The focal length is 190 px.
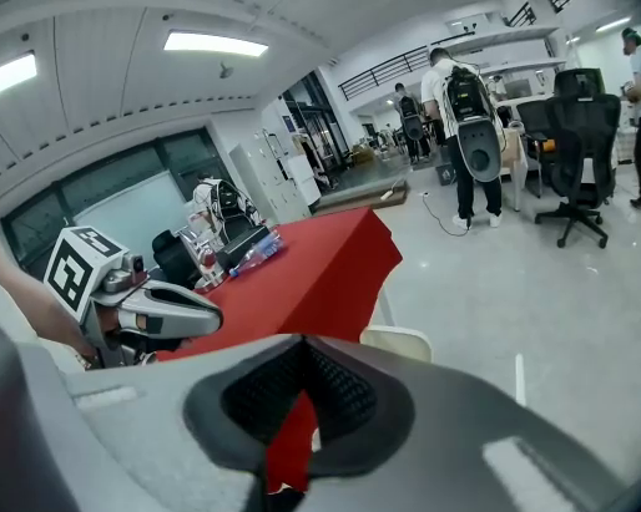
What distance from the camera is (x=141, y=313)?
128mm

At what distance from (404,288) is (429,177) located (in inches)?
92.30

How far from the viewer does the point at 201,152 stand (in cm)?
272.9

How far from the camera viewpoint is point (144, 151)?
1974 millimetres

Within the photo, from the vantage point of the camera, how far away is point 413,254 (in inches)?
63.45

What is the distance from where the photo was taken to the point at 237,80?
221.3 centimetres

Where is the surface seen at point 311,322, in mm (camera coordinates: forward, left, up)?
(394, 19, -142)

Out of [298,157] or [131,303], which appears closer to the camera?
[131,303]

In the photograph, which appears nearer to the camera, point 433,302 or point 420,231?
point 433,302

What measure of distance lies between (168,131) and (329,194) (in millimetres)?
3304

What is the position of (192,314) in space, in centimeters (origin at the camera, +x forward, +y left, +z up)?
(15.8, 12.4, -6.0)

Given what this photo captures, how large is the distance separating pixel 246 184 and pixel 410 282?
9.915ft

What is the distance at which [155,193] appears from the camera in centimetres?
218.0

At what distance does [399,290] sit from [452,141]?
3.980ft

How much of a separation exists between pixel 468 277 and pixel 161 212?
147.17 inches

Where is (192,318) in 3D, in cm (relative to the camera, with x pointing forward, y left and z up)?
(15.6, 12.3, -6.3)

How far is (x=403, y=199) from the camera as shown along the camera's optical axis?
269.5 cm

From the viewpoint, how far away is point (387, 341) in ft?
1.478

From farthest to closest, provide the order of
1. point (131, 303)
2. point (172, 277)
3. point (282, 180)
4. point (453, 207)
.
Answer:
point (282, 180), point (453, 207), point (172, 277), point (131, 303)

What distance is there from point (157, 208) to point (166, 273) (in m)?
1.331

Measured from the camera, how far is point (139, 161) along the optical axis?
1.940 metres

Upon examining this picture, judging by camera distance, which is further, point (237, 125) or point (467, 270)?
point (237, 125)

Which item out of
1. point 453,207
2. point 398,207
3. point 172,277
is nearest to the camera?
point 172,277
